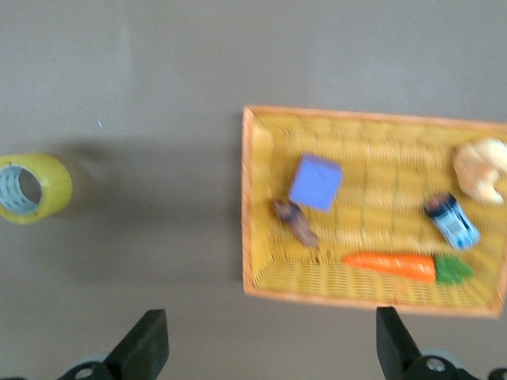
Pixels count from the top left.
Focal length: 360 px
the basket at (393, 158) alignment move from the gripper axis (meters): 0.16 right, 0.05 up
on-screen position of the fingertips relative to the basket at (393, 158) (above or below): below
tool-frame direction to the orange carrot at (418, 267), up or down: down
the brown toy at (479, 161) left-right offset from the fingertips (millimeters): 266 right
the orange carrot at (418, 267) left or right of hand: right
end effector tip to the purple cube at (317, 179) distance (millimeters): 348
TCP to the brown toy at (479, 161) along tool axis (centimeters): 33
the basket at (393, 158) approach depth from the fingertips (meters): 0.39
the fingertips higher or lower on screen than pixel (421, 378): higher
